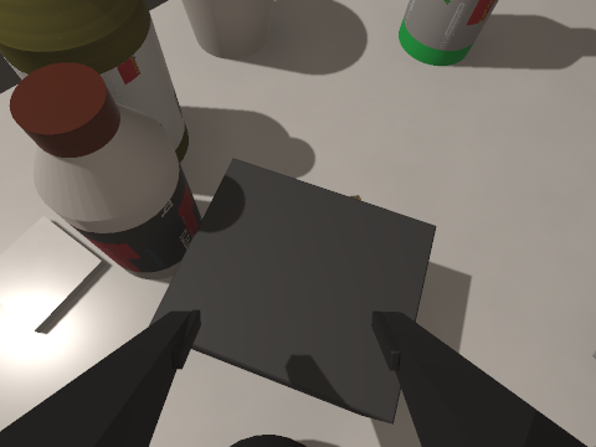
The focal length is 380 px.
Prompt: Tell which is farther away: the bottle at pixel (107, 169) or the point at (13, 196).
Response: point at (13, 196)

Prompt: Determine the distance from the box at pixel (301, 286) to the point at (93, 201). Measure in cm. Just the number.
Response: 8.9

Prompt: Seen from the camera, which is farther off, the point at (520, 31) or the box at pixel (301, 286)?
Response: point at (520, 31)

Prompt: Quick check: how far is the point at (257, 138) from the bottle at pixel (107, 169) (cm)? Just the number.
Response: 14.3

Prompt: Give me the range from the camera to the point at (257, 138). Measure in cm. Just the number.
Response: 26.8

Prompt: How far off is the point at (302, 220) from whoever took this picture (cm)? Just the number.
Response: 17.8

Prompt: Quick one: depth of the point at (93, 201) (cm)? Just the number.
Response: 14.1

